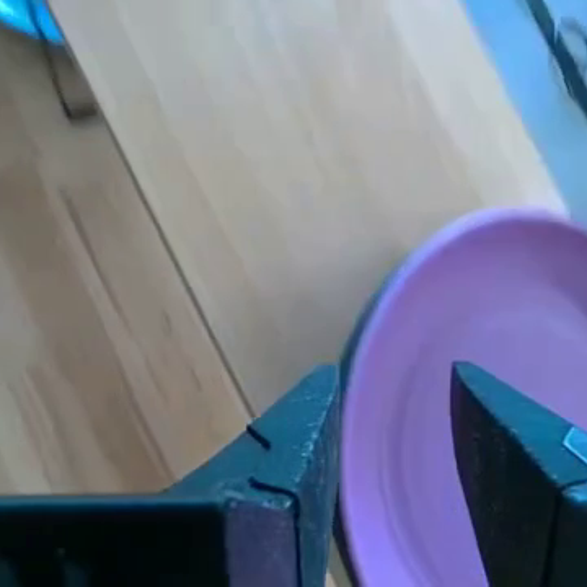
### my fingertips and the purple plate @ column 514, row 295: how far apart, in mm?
144 millimetres.

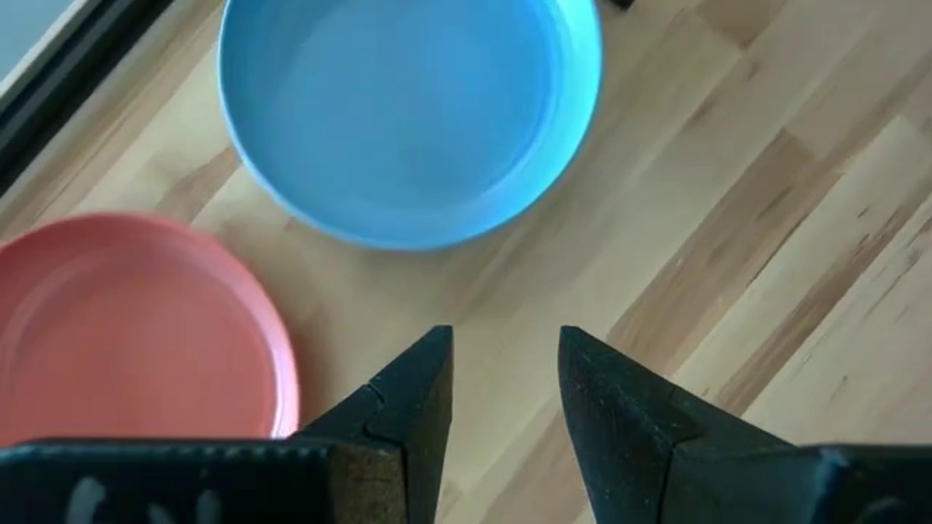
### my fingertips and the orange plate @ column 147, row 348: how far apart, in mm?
252 millimetres.

